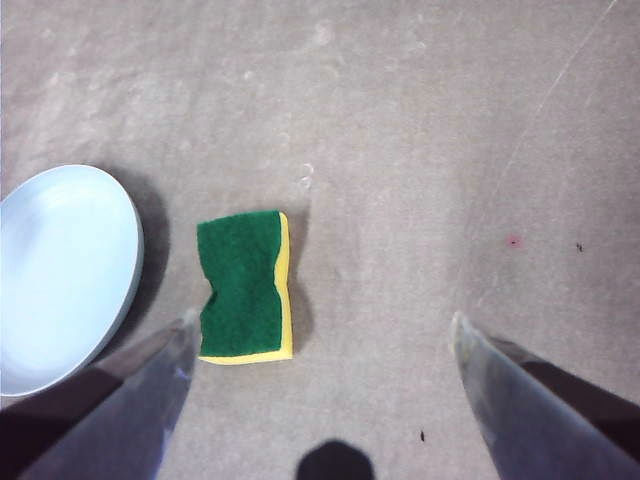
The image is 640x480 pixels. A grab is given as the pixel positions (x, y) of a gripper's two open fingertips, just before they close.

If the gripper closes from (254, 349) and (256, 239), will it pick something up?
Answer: No

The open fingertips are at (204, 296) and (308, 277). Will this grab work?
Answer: Yes

